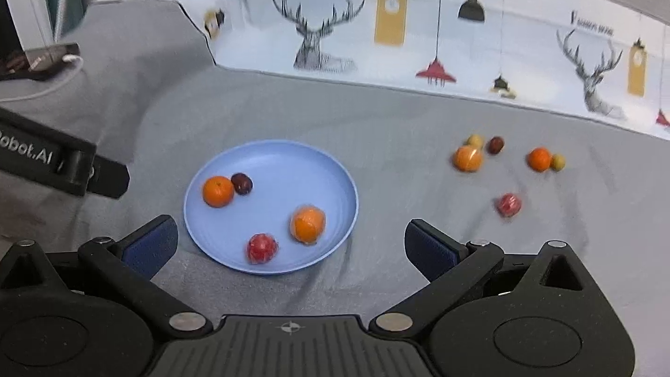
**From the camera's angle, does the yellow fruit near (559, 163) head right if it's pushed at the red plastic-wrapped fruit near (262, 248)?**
No.

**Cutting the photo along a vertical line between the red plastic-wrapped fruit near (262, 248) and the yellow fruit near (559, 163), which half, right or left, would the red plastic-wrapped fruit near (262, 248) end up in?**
Left.

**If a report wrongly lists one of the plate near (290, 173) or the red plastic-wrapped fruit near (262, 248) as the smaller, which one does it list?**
The plate.

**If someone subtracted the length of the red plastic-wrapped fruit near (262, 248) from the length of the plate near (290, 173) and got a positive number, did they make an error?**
No.

